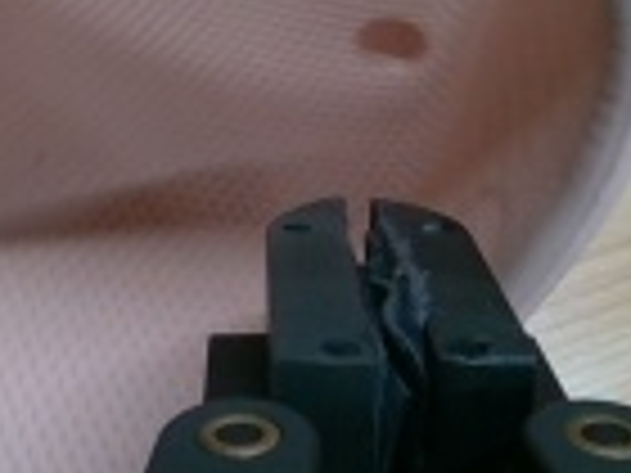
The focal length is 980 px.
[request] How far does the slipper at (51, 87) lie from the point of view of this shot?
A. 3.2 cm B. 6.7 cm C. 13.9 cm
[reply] C. 13.9 cm
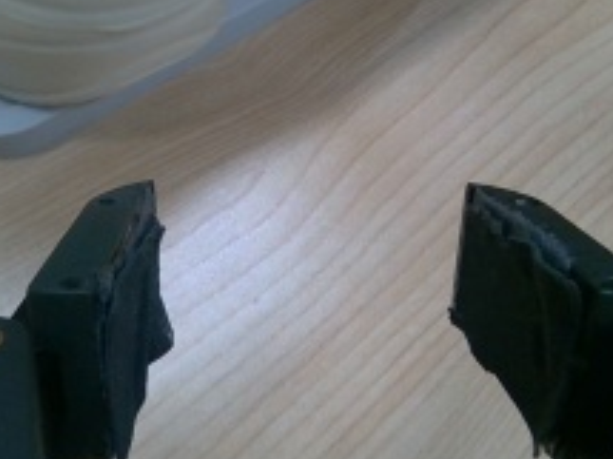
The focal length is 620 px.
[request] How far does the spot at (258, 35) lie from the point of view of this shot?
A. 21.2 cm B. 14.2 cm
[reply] A. 21.2 cm
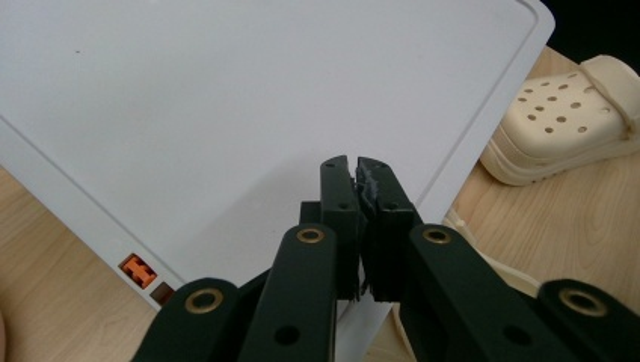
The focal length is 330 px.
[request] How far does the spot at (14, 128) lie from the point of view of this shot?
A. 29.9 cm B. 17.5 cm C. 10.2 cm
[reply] C. 10.2 cm
